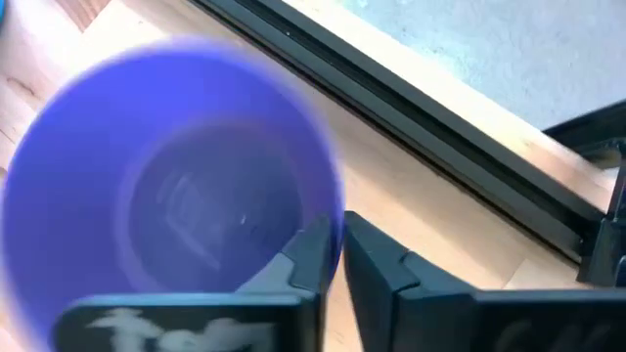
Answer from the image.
The actual distance between the point at (207, 221) and the point at (505, 169) is close to 13.0 cm.
The point at (52, 298) has a depth from the camera of 10.9 cm.
The estimated depth of the point at (505, 169) from the camera is 12.9 cm.
The range from the camera to the point at (361, 287) is 8.3 cm.
For the point at (484, 224) versus the point at (70, 296), the deeper object is the point at (484, 224).
The point at (527, 320) is at a depth of 3.7 cm.
The point at (207, 221) lies at roughly 14.7 cm from the camera.
